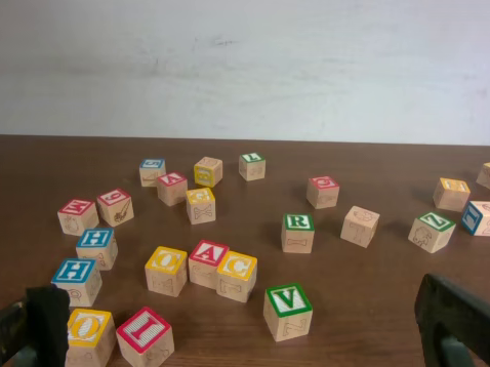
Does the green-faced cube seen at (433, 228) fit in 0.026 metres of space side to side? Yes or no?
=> No
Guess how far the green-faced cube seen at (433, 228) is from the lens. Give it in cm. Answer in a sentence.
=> The distance between the lens and the green-faced cube seen at (433, 228) is 35.5 centimetres.
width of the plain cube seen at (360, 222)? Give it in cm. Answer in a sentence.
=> Edge to edge, the plain cube seen at (360, 222) spans 3.2 centimetres.
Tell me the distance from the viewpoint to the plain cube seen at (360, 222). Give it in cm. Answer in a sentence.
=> The distance between the lens and the plain cube seen at (360, 222) is 36.0 centimetres.
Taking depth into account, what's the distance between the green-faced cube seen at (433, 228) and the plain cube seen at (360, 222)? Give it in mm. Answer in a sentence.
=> The green-faced cube seen at (433, 228) and the plain cube seen at (360, 222) are 77 millimetres apart.
